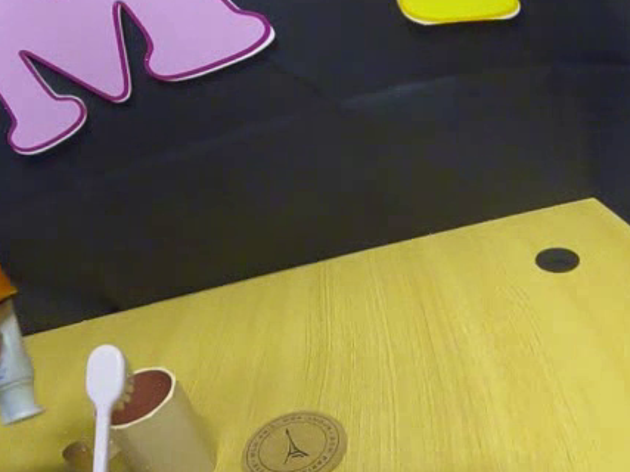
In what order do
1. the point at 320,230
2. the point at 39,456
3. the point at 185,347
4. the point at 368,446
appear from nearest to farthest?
the point at 368,446
the point at 39,456
the point at 185,347
the point at 320,230

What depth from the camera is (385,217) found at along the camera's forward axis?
2.088ft

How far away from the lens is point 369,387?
15.97 inches

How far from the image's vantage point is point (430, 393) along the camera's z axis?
1.242 ft

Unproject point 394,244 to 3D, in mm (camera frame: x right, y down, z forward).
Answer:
(111, 8, 654)

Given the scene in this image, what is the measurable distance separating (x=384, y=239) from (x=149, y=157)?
1.071 ft

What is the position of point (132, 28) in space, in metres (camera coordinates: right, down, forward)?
(-0.172, -0.278, 0.478)

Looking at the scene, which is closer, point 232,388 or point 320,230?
point 232,388

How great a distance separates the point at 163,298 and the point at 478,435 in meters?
0.51

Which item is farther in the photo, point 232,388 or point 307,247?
point 307,247

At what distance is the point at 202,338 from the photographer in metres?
0.56

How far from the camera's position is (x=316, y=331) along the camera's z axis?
514 millimetres

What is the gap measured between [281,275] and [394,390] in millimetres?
305

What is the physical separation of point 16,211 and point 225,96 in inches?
13.42

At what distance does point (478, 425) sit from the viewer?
1.080 feet

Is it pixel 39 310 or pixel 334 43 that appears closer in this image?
pixel 334 43

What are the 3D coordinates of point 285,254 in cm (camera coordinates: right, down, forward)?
(-4.1, 2.9, 65.2)

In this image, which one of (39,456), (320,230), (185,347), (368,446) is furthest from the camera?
(320,230)

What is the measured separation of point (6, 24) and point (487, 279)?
633mm

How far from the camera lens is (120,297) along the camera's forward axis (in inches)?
26.20

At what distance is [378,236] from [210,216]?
0.23 m

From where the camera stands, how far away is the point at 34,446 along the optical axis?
432 millimetres

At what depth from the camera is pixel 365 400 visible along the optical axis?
0.39 meters
